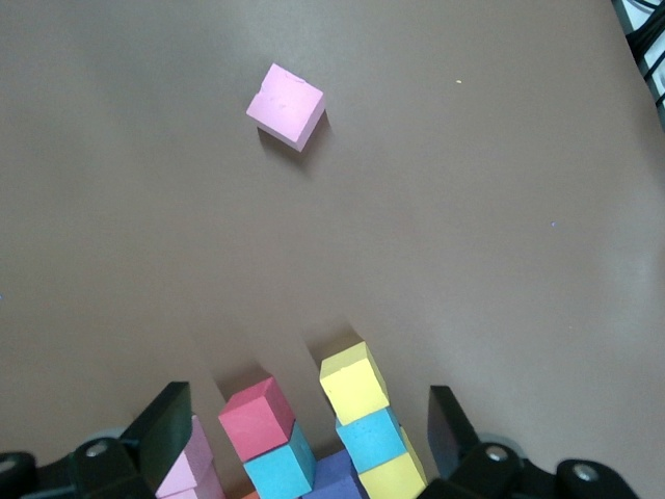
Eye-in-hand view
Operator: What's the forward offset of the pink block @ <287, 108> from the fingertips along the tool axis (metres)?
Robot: Along the tool axis, the pink block @ <287, 108> sits beyond the tool tip by 0.276 metres.
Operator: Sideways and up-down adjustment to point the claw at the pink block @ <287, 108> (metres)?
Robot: For a straight-on approach to the pink block @ <287, 108>, shift the end effector 0.041 metres left and 0.191 metres up.
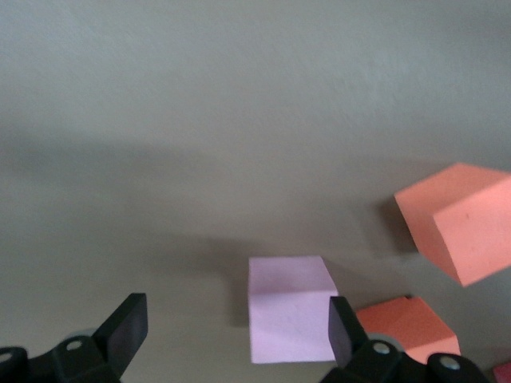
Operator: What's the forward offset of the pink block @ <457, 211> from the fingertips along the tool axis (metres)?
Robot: Along the tool axis, the pink block @ <457, 211> sits beyond the tool tip by 0.044 metres.
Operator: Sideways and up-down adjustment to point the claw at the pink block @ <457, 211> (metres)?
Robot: For a straight-on approach to the pink block @ <457, 211>, shift the end effector 0.142 metres right and 0.048 metres up.
